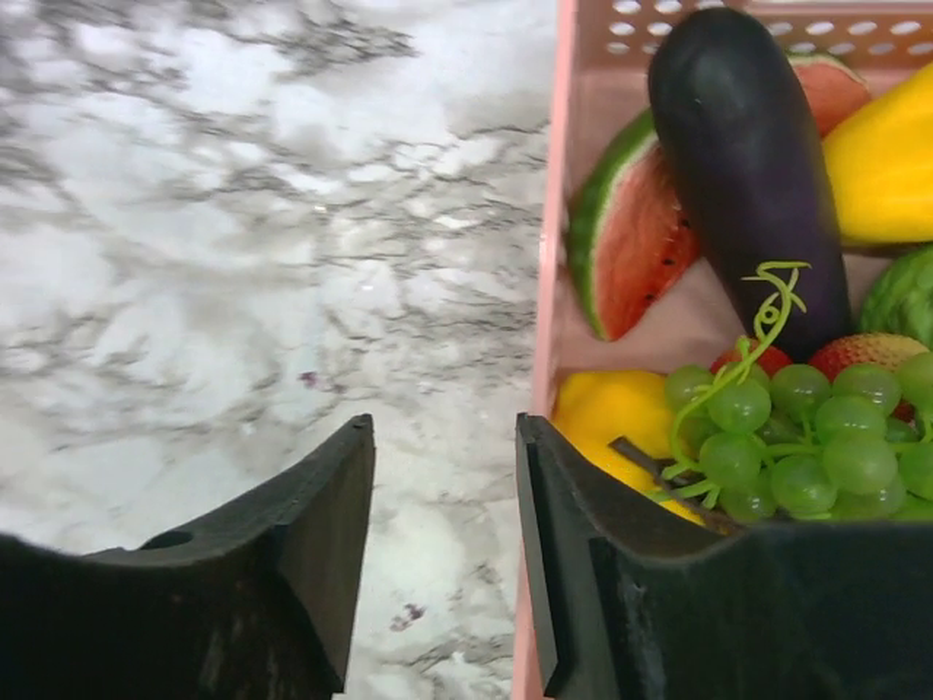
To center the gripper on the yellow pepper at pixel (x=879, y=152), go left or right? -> right
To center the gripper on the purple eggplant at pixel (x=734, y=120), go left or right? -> right
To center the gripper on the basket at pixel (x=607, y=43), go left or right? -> right
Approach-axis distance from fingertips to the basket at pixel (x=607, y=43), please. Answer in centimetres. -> approx. 17.8 cm
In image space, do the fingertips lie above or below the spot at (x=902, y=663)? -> above
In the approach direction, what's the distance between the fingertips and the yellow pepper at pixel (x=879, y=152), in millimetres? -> approx. 106 mm
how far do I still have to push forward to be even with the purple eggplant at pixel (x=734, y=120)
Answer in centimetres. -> approx. 9.4 cm
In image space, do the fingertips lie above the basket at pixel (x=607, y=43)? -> no
